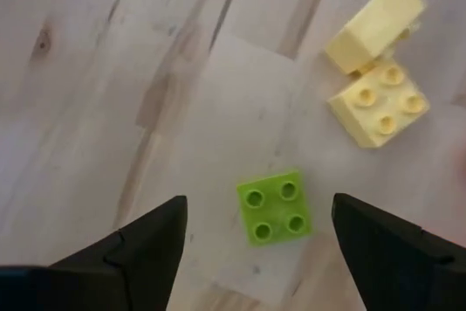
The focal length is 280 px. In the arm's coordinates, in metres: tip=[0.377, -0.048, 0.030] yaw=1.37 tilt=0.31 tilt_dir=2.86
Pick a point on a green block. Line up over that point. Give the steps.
Green block: at (275, 207)
Going straight down, the gripper lands at: (255, 196)
Error right in the picture ≈ 0.009 m
Error up in the picture ≈ -0.005 m
Picture right, in the arm's axes = (cos(yaw), sin(yaw)) = (cos(1.37), sin(1.37)) = (0.199, 0.980)
Picture up, in the arm's axes = (-sin(yaw), cos(yaw)) = (-0.980, 0.199)
Move = error right * picture right + error up * picture up = 0.009 * (0.199, 0.980) + (-0.005) * (-0.980, 0.199) = (0.007, 0.008) m
New position = tip + move = (0.377, -0.048) + (0.007, 0.008) = (0.384, -0.040) m
Distance to move = sqrt(0.007^2 + 0.008^2) = 0.011 m
Lined up to begin with (within 0.02 m)? 0.011 < 0.02, so yes
